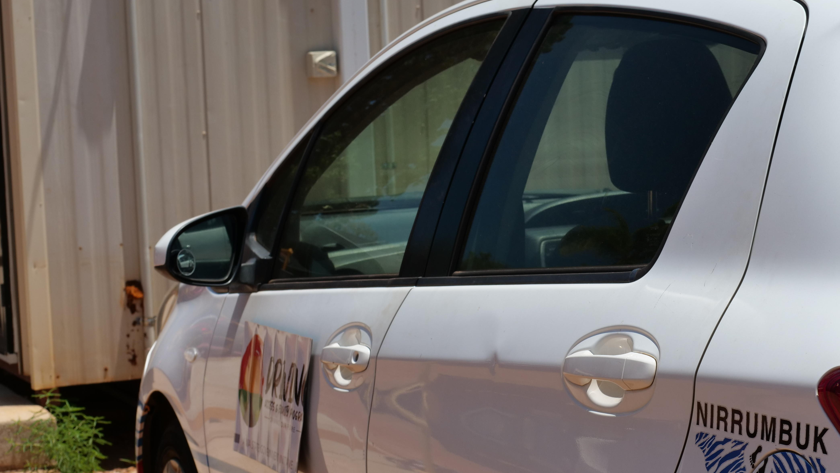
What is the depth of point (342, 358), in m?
3.329
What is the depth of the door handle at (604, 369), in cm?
244.6
